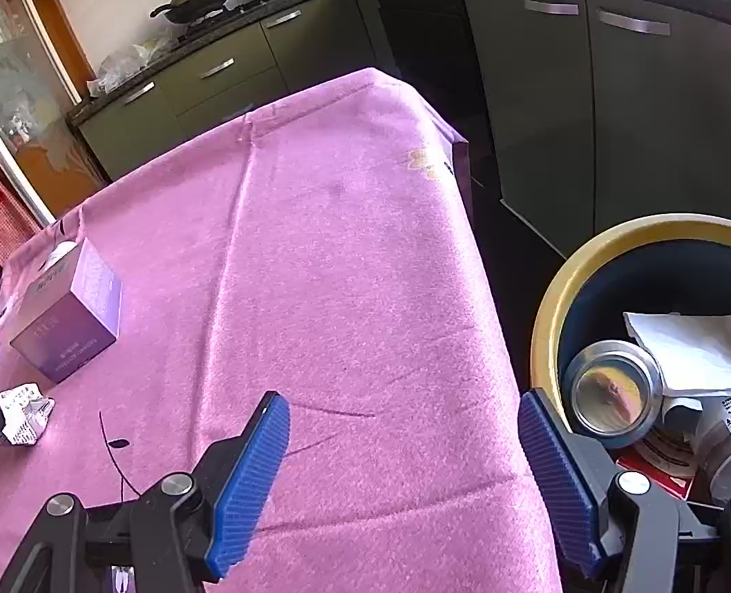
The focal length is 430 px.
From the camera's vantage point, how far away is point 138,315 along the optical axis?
283 millimetres

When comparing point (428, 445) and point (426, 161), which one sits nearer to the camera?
point (428, 445)

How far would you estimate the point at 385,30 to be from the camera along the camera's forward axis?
1300mm

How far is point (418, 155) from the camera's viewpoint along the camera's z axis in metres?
0.294

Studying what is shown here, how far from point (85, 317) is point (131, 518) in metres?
0.240

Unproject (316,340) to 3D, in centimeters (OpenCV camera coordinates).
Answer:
(-2.4, 2.2, 21.0)

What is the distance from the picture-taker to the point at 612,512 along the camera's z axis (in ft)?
0.218

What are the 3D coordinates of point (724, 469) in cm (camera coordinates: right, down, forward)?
(19.8, 9.8, 16.1)

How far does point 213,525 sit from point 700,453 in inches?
10.31

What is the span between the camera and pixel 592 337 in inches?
10.25

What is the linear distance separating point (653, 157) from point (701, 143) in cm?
11.1

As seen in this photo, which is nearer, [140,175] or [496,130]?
[140,175]

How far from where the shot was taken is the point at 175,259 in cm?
31.6

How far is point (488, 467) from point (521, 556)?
3.6 centimetres

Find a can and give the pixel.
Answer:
[610,385]

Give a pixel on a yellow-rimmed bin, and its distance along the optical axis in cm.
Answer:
(698,230), 22.8 cm

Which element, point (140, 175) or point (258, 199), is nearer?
point (258, 199)

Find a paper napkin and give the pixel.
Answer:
(705,344)

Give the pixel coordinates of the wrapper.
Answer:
(22,423)

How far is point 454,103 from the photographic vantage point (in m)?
1.156

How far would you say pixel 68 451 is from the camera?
0.215 meters

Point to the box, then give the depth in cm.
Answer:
[70,316], 24.4 cm
